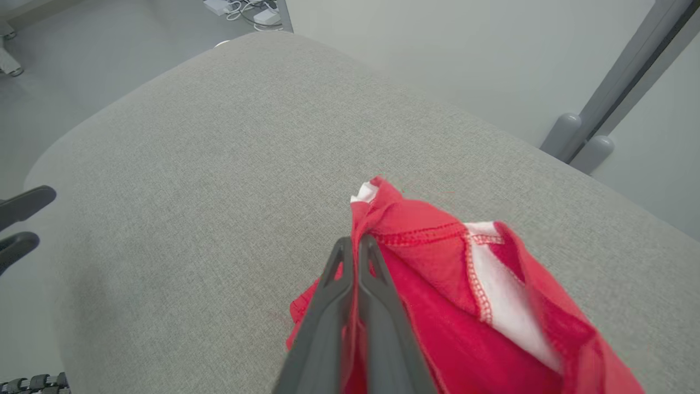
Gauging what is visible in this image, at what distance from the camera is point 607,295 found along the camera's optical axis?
0.662ft

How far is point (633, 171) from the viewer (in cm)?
45.4

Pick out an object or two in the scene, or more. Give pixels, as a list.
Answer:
- pinched red cloth (415, 241)

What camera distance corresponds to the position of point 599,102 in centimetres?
44.6

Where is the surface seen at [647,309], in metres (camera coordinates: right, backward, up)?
(0.229, -0.195, -0.070)

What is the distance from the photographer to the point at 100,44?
1.698m

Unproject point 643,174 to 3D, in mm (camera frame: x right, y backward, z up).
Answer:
(508, -443, 76)

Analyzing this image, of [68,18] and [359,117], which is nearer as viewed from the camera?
[359,117]

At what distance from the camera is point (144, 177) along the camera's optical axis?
309mm

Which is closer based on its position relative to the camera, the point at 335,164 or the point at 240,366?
the point at 240,366

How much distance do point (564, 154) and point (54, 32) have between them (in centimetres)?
316.7

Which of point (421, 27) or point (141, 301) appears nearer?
point (141, 301)

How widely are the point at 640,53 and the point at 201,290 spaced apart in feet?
2.116

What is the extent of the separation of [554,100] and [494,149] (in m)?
0.335

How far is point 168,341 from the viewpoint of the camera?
0.216 m

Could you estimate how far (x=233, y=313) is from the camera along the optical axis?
0.712 feet

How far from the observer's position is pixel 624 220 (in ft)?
0.792

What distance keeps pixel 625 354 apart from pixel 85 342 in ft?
1.440
